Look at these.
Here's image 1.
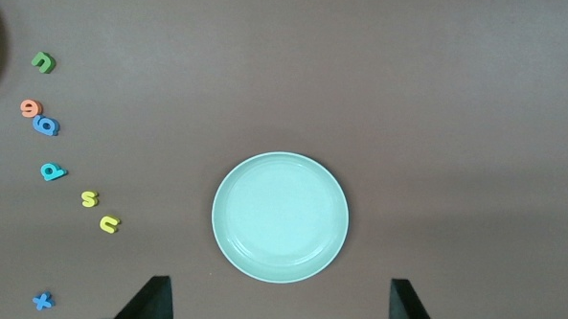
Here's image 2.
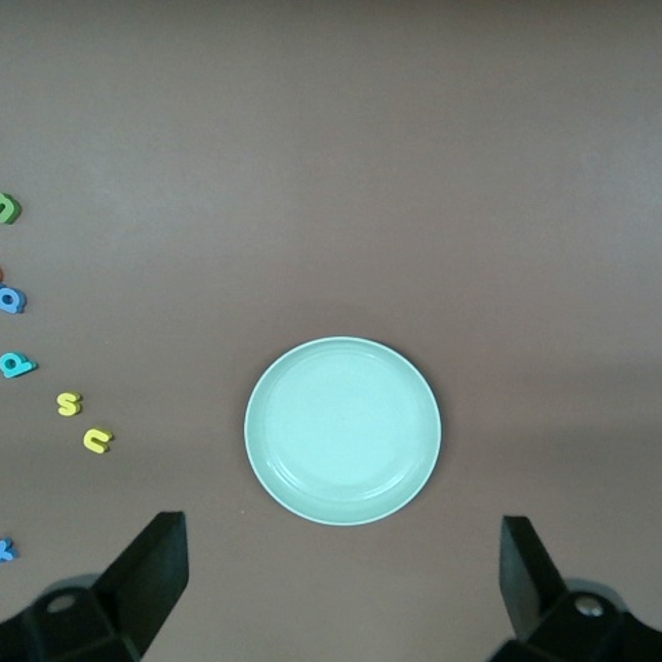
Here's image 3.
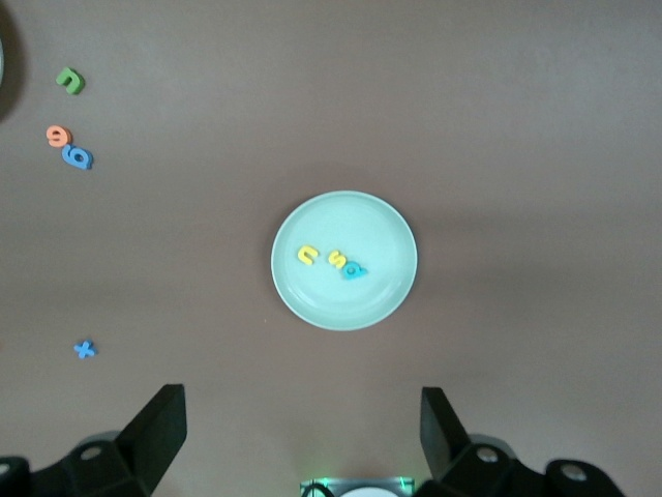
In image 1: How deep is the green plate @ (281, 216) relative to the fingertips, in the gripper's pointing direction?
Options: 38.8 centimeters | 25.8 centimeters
38.8 centimeters
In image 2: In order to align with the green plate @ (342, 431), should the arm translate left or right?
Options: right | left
left
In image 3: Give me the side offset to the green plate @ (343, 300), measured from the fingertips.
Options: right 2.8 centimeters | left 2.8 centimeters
right 2.8 centimeters
